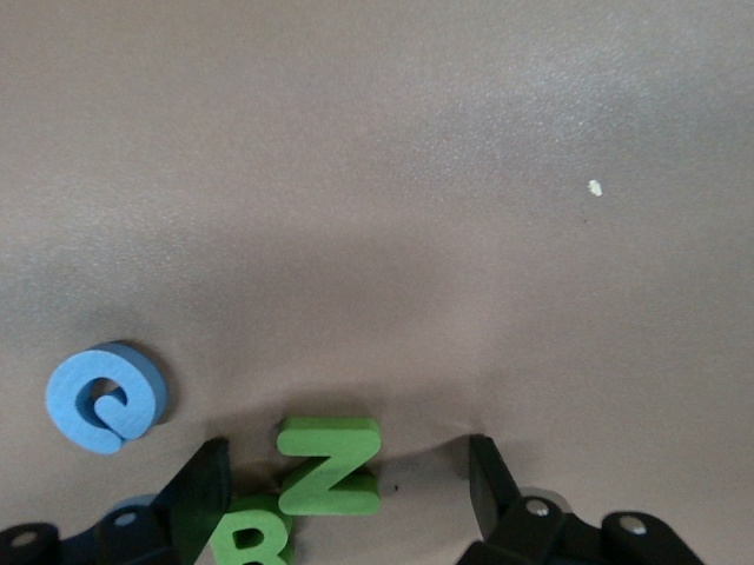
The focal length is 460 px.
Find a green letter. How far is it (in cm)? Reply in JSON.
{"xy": [323, 487], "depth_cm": 14.1}
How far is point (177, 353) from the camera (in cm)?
14.1
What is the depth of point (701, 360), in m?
0.145
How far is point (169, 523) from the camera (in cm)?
11.1
